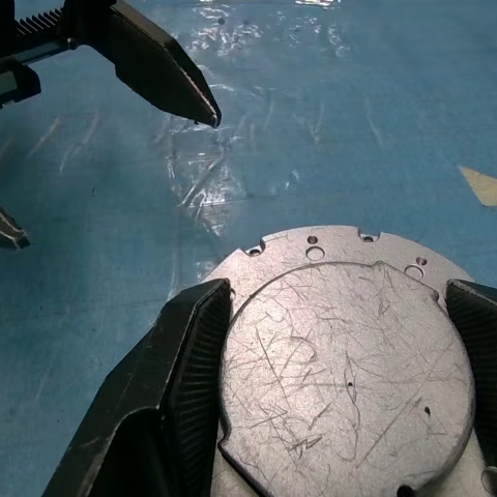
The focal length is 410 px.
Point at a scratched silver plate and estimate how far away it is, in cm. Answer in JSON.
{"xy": [348, 382], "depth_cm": 8.2}
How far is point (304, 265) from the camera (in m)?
0.11
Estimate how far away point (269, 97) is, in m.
0.23
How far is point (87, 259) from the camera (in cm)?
15.7
